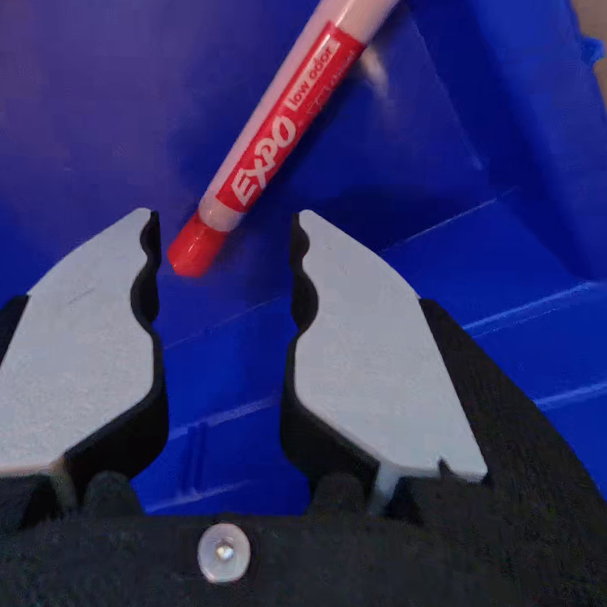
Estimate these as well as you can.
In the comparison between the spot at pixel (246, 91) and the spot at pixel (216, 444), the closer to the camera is the spot at pixel (246, 91).
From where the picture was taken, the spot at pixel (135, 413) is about 6.9 cm away.
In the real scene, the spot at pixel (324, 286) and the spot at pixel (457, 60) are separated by 7.6 cm, point to point.
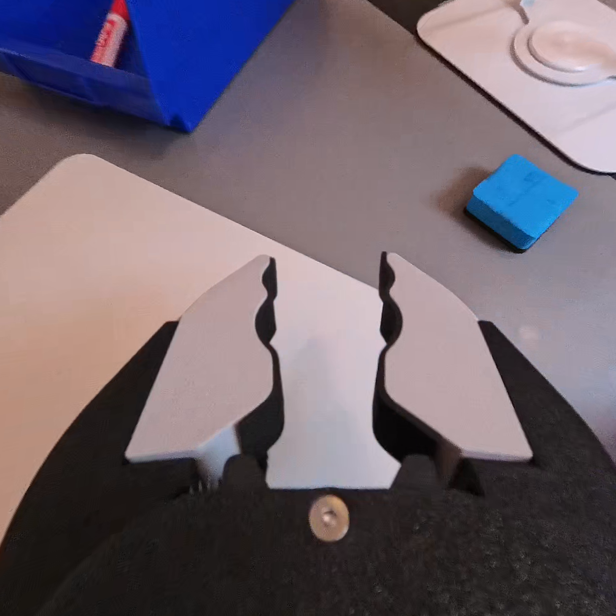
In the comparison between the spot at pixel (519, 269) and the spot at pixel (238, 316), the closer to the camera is the spot at pixel (238, 316).
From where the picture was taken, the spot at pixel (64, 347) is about 22.2 cm away.
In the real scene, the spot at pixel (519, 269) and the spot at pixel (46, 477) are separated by 23.9 cm, point to point.
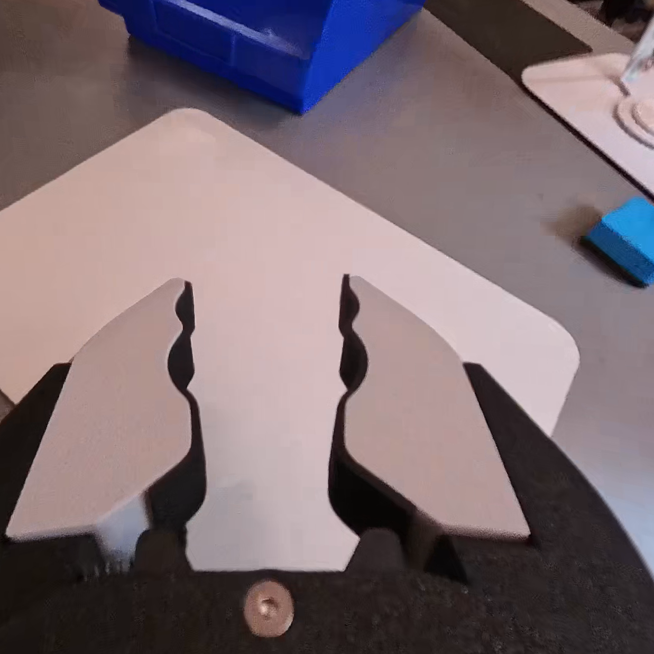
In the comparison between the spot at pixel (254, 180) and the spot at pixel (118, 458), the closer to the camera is the spot at pixel (118, 458).
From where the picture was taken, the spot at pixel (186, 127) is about 30.3 cm away.
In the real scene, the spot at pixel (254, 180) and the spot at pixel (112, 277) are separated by 12.0 cm, point to point.
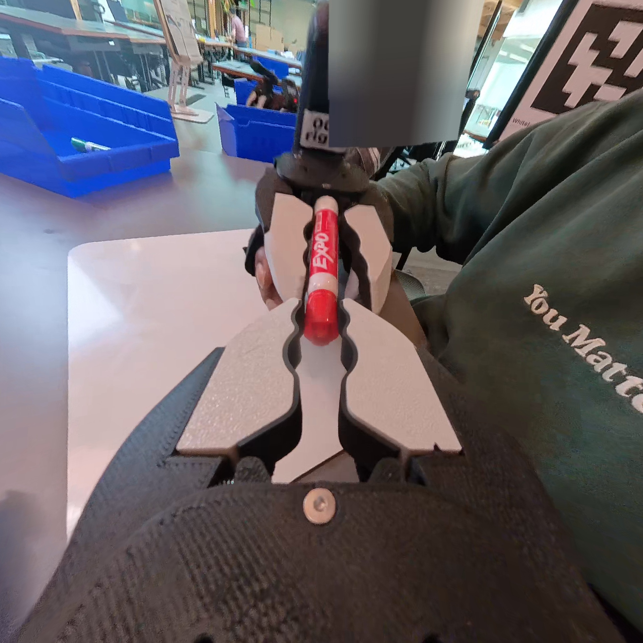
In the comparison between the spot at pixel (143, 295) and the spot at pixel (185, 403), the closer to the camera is the spot at pixel (185, 403).
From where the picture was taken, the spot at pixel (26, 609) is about 11.9 cm away.
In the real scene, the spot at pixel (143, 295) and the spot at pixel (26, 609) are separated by 21.5 cm, point to point.
